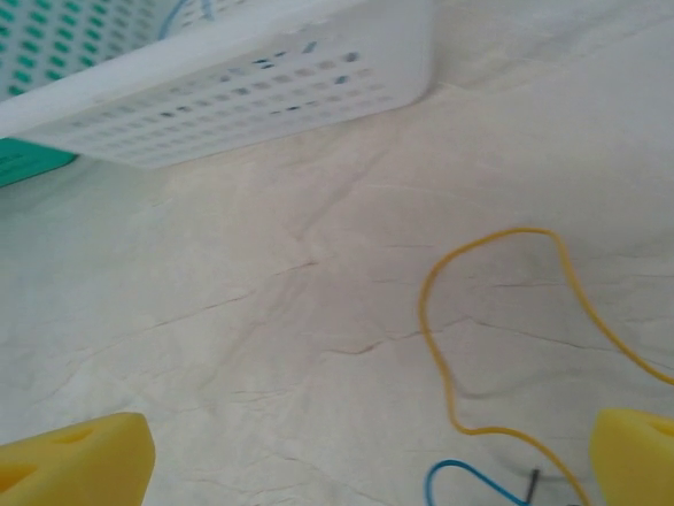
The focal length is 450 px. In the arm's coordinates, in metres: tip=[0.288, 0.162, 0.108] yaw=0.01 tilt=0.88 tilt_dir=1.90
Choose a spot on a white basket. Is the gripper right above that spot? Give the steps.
White basket: pixel (292, 60)
Spot straight below the gripper: (458, 433)
Offset right in the image ≈ -0.037 m
Offset up in the image ≈ 0.132 m
Image right, in the arm's axes = (cos(yaw), sin(yaw)) = (cos(0.01), sin(0.01)) = (1.000, 0.010)
Image up, in the arm's axes = (-sin(yaw), cos(yaw)) = (-0.010, 1.000)
Move = offset right · image right + offset up · image up = -0.037 · (1.000, 0.010) + 0.132 · (-0.010, 1.000) = (-0.038, 0.132) m
Target = tip + move = (0.288, 0.162) + (-0.038, 0.132) = (0.250, 0.294) m
Length of the move = √((-0.038)² + 0.132²) = 0.137 m
Lined up (within 0.02 m)? 0.137 ≥ 0.02, so no
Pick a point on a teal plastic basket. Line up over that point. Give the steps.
Teal plastic basket: pixel (24, 159)
Spot straight below the gripper: (458, 433)
Offset right in the image ≈ -0.282 m
Offset up in the image ≈ 0.182 m
Image right, in the arm's axes = (cos(yaw), sin(yaw)) = (cos(0.01), sin(0.01)) = (1.000, 0.010)
Image up, in the arm's axes = (-sin(yaw), cos(yaw)) = (-0.010, 1.000)
Move = offset right · image right + offset up · image up = -0.282 · (1.000, 0.010) + 0.182 · (-0.010, 1.000) = (-0.284, 0.179) m
Target = tip + move = (0.288, 0.162) + (-0.284, 0.179) = (0.004, 0.341) m
Length of the move = √((-0.284)² + 0.179²) = 0.336 m
Lined up to begin with (within 0.02 m)? 0.336 ≥ 0.02, so no
